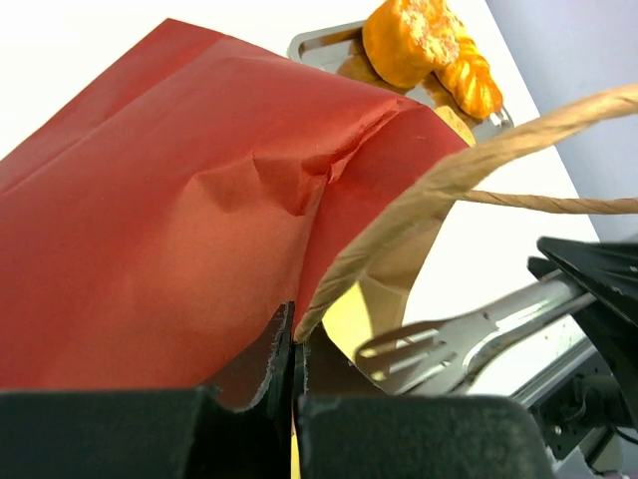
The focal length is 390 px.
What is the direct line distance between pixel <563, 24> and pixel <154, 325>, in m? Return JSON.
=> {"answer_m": 0.842}
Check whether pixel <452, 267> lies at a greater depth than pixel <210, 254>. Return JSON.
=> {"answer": true}
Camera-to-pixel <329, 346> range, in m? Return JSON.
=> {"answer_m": 0.102}
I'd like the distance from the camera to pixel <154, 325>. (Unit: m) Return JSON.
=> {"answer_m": 0.156}
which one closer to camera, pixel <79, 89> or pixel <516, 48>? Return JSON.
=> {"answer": "pixel <79, 89>"}
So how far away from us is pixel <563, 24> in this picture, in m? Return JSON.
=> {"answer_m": 0.688}
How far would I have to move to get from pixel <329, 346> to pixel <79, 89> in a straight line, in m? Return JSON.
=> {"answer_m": 0.364}
